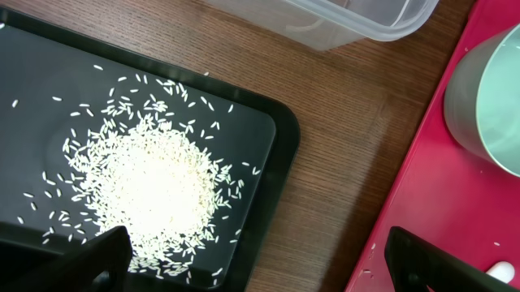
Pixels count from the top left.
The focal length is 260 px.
* **the red serving tray seen at (452, 203) offset from gripper (L/R) (cm; use signs: + is right):** 17.9
* **left or right the shallow black tray seen at (284, 139):** right
* **end effector to the shallow black tray seen at (284, 139) axial (cm):** 12.5
